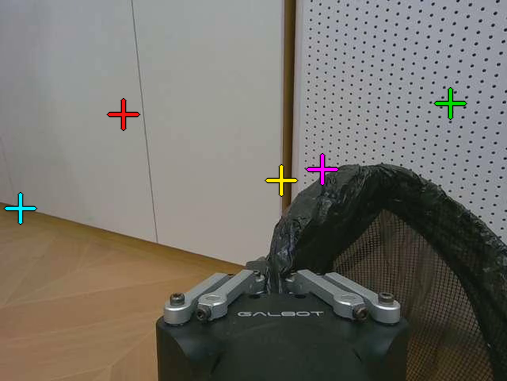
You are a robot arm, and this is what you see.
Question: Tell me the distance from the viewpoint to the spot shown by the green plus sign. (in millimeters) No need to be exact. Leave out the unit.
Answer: 523

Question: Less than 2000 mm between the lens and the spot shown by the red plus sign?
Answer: Yes

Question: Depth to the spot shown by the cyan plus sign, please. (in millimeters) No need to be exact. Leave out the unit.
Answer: 1399

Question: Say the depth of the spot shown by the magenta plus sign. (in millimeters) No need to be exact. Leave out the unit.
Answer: 663

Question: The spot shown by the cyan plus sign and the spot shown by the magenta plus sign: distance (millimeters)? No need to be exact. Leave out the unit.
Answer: 1409

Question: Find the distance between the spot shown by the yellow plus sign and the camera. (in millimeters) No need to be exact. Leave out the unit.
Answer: 700

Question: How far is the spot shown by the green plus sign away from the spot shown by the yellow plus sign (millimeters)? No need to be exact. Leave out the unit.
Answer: 345

